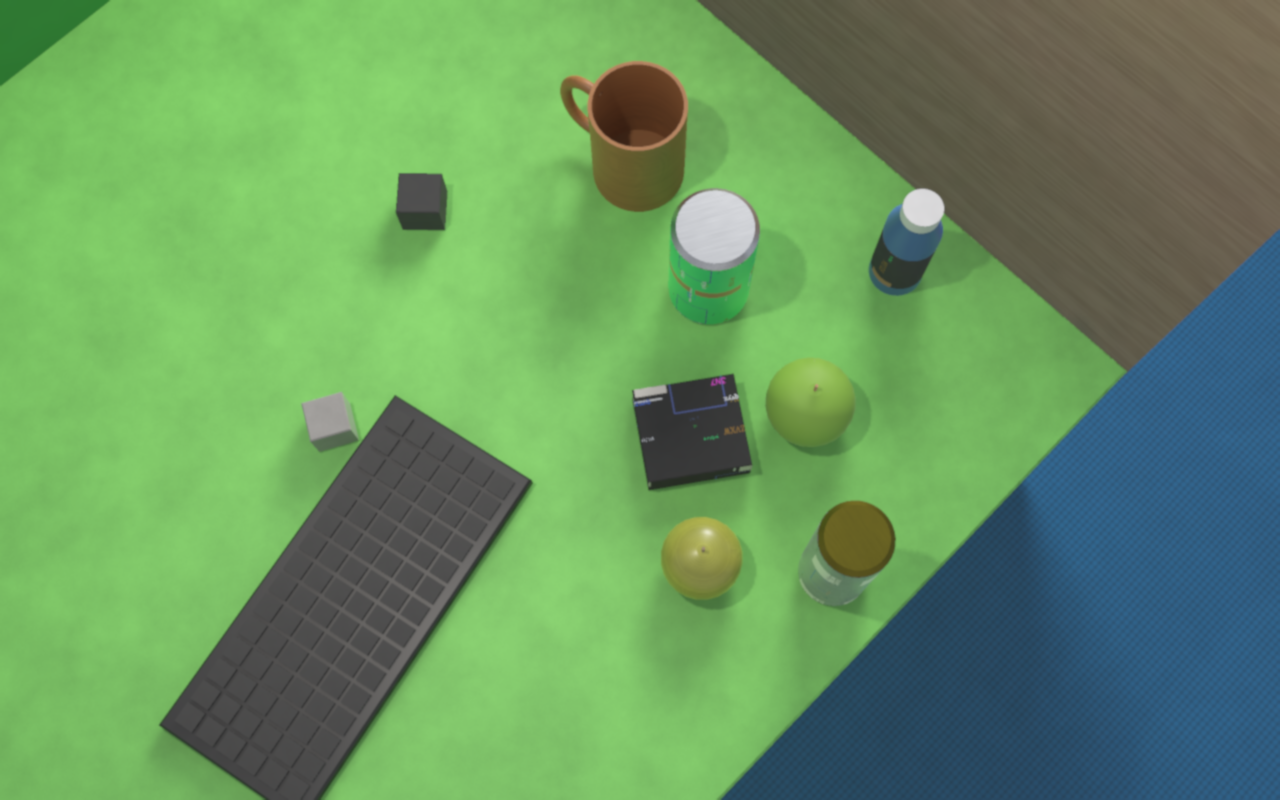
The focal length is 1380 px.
- distance camera to the bottle located at (907, 243): 103 cm
- farther item, the point at (1254, 651) vs the cube located at (330, 421): the point at (1254, 651)
- viewer distance to the point at (612, 209): 115 cm
- farther target (the point at (1216, 283), the point at (265, 642)): the point at (1216, 283)
- the block located at (421, 201) depth: 111 cm
- further back: the point at (797, 434) or the point at (1022, 145): the point at (1022, 145)
